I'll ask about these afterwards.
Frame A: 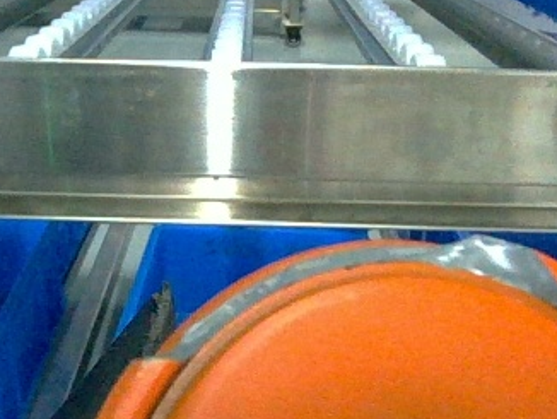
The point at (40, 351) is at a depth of 37.6 inches.
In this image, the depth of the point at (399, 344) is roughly 3.1 inches.
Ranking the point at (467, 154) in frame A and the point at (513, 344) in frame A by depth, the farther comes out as the point at (467, 154) in frame A.
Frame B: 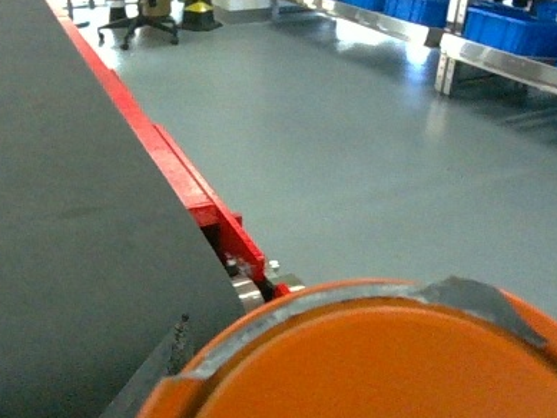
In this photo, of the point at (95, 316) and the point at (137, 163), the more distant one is the point at (137, 163).
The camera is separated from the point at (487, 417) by 3.3 inches.
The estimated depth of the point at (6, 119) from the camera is 29.4 inches.
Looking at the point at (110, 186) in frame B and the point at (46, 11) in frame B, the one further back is the point at (46, 11) in frame B.
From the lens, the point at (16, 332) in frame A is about 33.2 inches away.
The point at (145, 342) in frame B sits 16.6 inches from the camera.
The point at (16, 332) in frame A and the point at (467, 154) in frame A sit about 25.4 inches from each other.
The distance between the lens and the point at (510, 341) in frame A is 3.0 inches.
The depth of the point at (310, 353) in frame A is 3.1 inches.
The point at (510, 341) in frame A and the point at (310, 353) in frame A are 0.9 inches apart.
